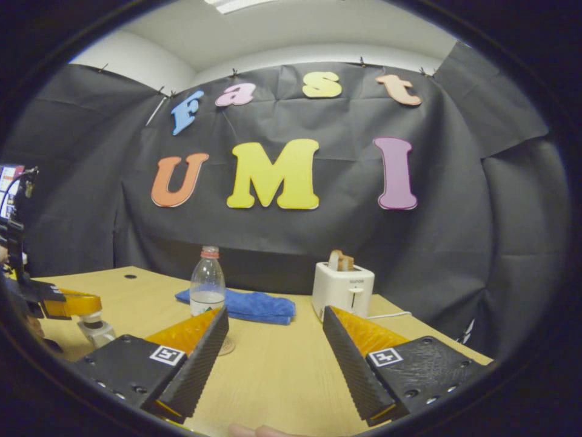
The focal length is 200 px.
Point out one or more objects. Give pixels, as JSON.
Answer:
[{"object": "white teapot", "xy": [96, 331]}]

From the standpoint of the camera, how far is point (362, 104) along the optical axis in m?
0.69

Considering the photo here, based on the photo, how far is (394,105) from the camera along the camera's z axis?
63.1 cm

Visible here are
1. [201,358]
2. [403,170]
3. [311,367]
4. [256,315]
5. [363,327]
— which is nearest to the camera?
[201,358]

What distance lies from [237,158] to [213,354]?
0.81 m

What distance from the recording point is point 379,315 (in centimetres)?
44.2

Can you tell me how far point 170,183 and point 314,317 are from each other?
0.93 metres

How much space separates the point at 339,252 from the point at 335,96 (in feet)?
2.59

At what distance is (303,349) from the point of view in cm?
31.2

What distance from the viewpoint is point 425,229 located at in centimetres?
54.9

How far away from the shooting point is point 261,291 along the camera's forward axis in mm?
699

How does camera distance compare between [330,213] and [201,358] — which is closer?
[201,358]

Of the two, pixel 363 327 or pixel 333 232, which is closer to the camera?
pixel 363 327

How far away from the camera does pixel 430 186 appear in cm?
54.7

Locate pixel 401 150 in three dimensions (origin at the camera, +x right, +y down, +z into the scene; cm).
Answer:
(38.3, -26.7, 56.2)

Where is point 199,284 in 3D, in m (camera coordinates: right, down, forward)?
(-0.144, 0.120, 0.271)

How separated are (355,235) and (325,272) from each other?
0.22m

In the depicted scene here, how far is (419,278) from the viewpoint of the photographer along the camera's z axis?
538mm
